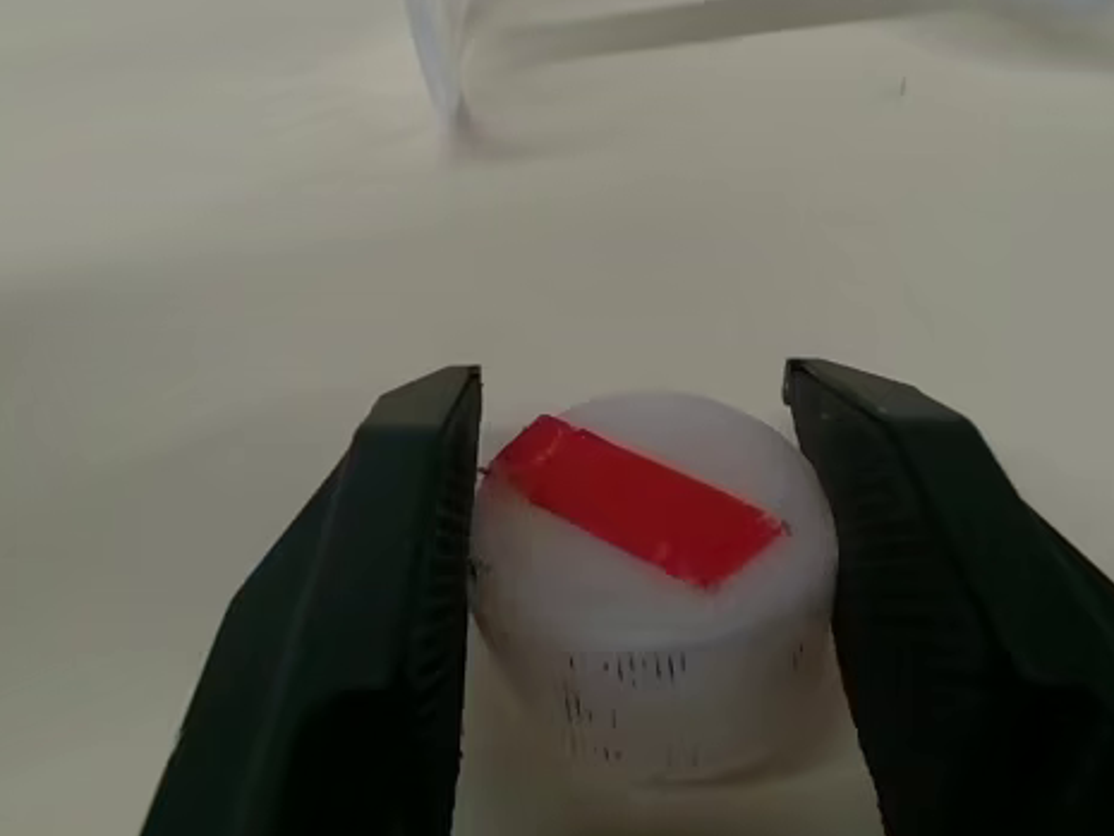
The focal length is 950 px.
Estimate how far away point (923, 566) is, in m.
0.069
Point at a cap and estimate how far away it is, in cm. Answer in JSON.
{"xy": [652, 619], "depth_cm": 7.7}
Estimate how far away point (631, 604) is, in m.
0.078
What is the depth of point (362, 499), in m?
0.071
